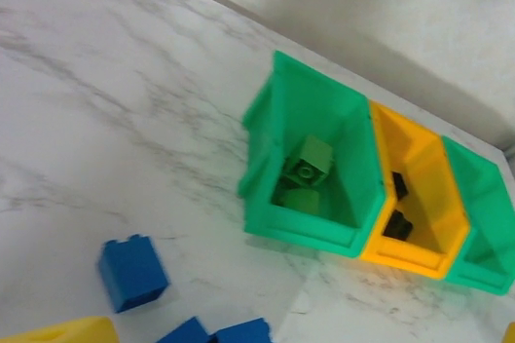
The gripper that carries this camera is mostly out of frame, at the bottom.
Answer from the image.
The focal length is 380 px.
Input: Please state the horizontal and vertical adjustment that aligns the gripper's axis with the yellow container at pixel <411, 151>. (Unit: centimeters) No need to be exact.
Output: It's 13 cm right and 9 cm down in the gripper's frame.
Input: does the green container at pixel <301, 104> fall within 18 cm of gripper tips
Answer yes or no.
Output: no
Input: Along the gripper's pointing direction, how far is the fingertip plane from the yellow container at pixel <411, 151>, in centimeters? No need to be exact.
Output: It's 41 cm.
